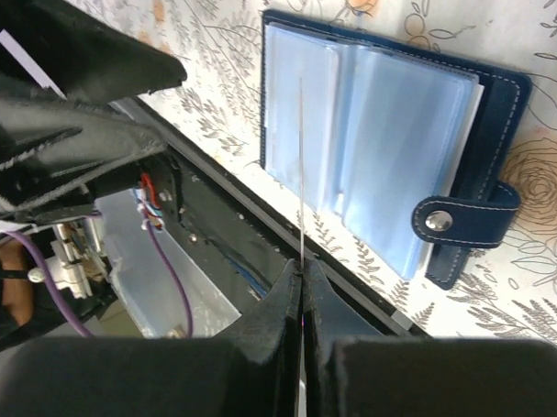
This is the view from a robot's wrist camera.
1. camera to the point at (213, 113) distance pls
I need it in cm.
32.4 cm
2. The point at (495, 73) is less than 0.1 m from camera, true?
nope
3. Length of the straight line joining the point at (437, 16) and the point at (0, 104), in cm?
18.3 cm
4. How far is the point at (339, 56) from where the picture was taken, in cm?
18.8 cm
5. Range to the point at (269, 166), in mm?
270 mm
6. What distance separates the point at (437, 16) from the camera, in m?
0.158 m
